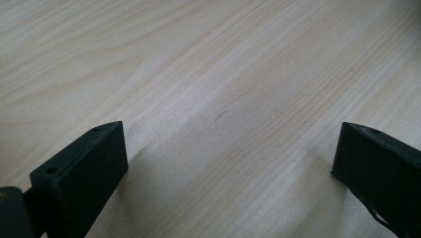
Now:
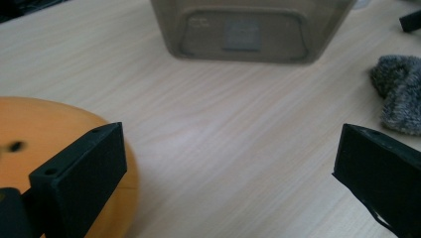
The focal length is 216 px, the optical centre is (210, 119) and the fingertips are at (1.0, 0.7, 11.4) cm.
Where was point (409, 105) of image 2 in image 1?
out of view
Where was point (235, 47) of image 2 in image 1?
out of view
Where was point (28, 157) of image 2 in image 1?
out of view
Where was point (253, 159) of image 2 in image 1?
[220, 120]
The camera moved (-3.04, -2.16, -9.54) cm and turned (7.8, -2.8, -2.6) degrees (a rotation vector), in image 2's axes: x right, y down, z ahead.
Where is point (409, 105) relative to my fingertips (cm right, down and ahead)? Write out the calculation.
In image 1: out of view, so can't triangulate
Estimated depth: about 19.3 cm
Right of the camera: about 18.0 cm
Down from the camera: about -1.2 cm
From the fingertips = (right, down, depth) - fingertips = (18.0, -1.2, 19.3) - (1.0, 0.7, 11.4) = (17.0, -1.9, 7.9) cm
Is that point where the fingertips would close? no
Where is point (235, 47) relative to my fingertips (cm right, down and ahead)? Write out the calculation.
In image 1: out of view, so can't triangulate
Estimated depth: about 28.0 cm
Right of the camera = (x - centre x) * depth / focal length = (235 - 210) * 28.0 / 216 = 3.2 cm
Down from the camera = (y - centre y) * depth / focal length = (47 - 119) * 28.0 / 216 = -9.3 cm
From the fingertips = (right, down, depth) - fingertips = (3.2, -9.3, 28.0) - (1.0, 0.7, 11.4) = (2.2, -10.0, 16.6) cm
Is that point where the fingertips would close? no
